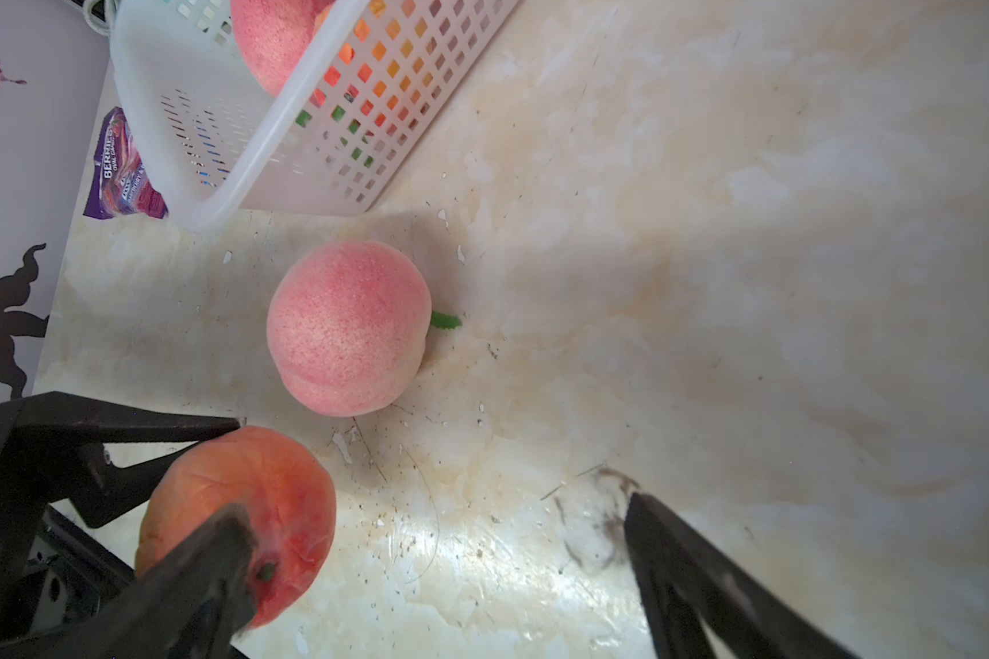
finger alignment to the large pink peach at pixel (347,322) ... Left: 3.9 centimetres and up: 0.9 centimetres
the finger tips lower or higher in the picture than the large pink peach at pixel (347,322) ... Lower
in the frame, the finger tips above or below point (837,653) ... Above
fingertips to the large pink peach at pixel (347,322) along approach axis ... 7.8 centimetres
